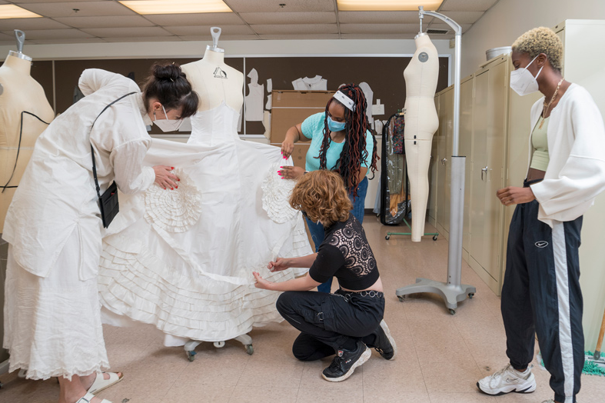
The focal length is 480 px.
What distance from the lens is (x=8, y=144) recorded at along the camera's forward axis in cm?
234

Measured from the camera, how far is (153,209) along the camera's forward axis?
2.36 meters

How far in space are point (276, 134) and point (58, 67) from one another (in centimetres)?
330

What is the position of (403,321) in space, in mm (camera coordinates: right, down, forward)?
(614, 728, 2901)

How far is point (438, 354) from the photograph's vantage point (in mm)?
2446

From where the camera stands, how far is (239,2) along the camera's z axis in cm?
487

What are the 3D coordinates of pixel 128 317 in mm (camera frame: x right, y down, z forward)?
(-794, 529, 2194)

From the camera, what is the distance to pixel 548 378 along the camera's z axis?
218cm

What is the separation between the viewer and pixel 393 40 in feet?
21.1

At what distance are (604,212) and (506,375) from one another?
937 millimetres

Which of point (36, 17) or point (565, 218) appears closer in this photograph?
point (565, 218)

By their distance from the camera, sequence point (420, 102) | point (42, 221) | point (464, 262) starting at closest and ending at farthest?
1. point (42, 221)
2. point (420, 102)
3. point (464, 262)

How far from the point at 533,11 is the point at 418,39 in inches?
61.8

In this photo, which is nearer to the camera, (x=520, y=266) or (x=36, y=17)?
(x=520, y=266)

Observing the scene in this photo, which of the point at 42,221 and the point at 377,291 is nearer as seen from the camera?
the point at 42,221

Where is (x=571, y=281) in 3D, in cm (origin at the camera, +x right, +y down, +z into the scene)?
(98, 29, 175)

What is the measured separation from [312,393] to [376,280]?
572 mm

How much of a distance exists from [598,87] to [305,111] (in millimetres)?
4252

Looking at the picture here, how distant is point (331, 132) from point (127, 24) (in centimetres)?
432

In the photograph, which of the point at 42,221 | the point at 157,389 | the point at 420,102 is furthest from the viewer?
the point at 420,102

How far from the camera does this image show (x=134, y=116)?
71.0 inches

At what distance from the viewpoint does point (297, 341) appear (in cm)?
239

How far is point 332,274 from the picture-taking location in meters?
2.08
